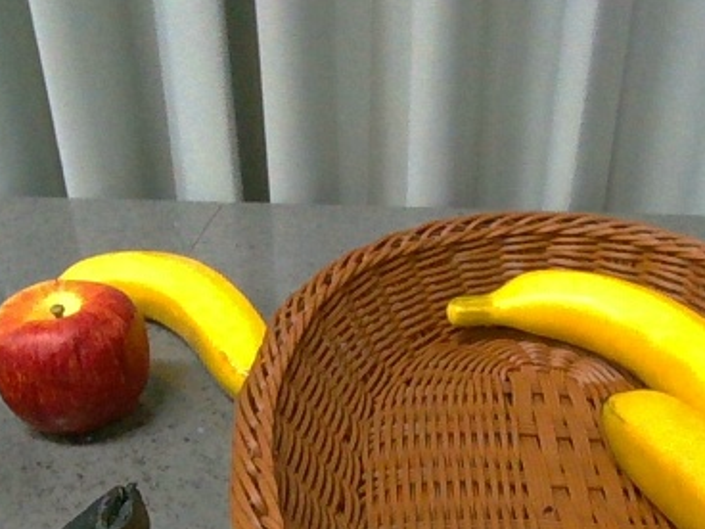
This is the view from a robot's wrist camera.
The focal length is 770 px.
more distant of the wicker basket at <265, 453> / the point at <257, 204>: The point at <257, 204>
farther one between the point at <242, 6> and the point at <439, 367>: The point at <242, 6>
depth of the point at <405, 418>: 36 centimetres
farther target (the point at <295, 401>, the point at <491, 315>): The point at <491, 315>
